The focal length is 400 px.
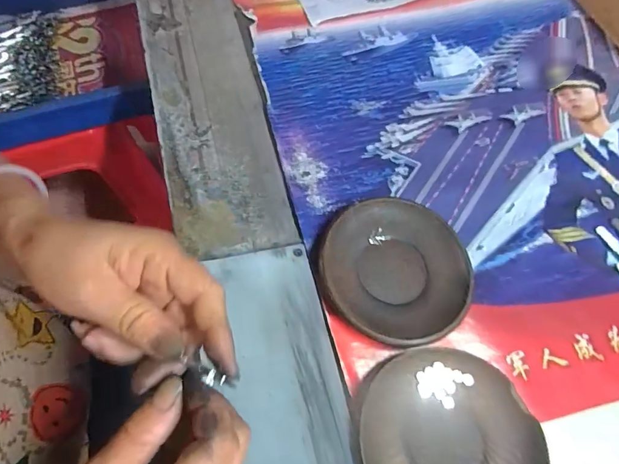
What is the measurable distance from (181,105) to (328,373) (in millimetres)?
272

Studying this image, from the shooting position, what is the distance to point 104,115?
523 millimetres

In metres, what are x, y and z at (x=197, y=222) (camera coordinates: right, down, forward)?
(-0.095, -0.008, 0.324)

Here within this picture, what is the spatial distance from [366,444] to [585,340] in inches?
7.32

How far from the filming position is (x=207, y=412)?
0.188 m

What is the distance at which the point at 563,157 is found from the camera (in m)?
0.389

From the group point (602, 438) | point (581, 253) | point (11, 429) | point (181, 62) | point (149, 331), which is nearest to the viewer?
point (149, 331)

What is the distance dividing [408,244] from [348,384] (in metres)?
0.118

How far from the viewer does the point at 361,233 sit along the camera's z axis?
0.327 metres

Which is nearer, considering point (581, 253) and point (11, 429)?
point (11, 429)

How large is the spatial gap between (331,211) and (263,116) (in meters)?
0.116

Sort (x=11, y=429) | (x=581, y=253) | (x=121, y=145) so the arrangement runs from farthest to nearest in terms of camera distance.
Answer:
(x=121, y=145)
(x=581, y=253)
(x=11, y=429)

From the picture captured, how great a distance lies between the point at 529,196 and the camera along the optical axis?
1.214 ft

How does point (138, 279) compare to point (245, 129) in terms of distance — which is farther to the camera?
point (245, 129)

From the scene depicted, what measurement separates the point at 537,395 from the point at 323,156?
0.795 ft

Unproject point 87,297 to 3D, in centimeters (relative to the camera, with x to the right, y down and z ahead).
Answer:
(-10.9, 3.2, 18.3)

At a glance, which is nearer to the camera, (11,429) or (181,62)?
(11,429)

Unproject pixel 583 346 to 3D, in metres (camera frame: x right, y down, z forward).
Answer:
(0.201, 0.085, 0.326)

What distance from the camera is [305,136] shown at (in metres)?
0.368

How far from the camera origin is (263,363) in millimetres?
285

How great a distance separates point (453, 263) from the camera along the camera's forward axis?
1.056 ft

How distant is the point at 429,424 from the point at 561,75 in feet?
1.204

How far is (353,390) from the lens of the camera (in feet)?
0.935
